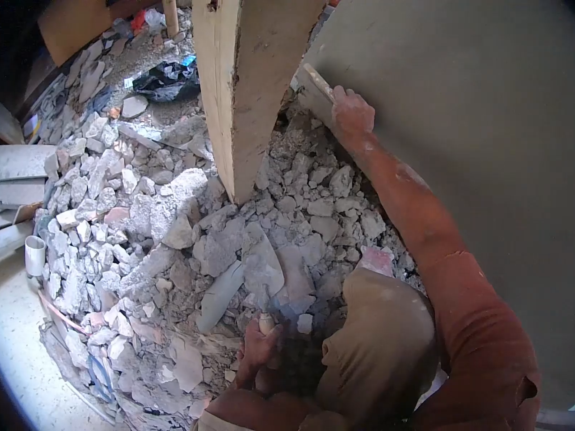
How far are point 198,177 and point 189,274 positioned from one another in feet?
0.821

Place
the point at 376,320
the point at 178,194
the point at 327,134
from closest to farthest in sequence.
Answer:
the point at 376,320 < the point at 178,194 < the point at 327,134

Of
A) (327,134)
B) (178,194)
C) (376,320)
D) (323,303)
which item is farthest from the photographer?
(327,134)

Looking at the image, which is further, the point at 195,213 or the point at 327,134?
the point at 327,134

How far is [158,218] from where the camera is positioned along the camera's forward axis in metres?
0.473

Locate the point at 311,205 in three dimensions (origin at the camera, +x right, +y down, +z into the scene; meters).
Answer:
(0.070, -0.031, 0.651)

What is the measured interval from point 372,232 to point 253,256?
1.376 feet

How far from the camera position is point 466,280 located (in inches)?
7.35

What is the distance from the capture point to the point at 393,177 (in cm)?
34.0

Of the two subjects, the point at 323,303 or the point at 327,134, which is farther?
the point at 327,134

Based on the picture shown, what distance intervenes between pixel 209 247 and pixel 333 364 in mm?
337

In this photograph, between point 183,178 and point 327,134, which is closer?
point 183,178

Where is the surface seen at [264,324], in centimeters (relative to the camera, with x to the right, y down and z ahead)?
(-5.3, 23.3, 43.4)

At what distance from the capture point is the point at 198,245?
48.6 cm

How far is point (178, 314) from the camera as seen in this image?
0.465 metres

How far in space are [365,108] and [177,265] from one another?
0.548m

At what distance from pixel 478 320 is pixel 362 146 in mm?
358

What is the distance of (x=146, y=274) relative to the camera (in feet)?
1.531

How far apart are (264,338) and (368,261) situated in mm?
393

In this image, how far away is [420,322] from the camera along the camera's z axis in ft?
0.652

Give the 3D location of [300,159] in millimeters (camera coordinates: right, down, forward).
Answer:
(37, -166, 640)

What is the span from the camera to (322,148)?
0.677 metres

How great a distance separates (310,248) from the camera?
574 millimetres
